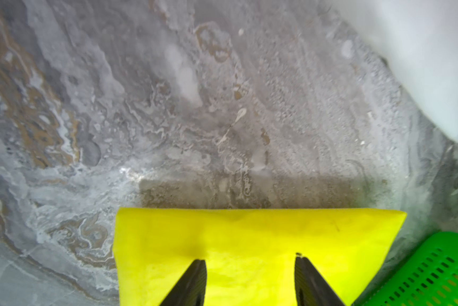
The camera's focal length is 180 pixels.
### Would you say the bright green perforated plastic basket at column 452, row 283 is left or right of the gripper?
right

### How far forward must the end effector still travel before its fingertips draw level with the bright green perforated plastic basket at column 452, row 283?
47mm

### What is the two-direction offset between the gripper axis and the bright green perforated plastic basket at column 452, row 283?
205mm to the right / 98mm down

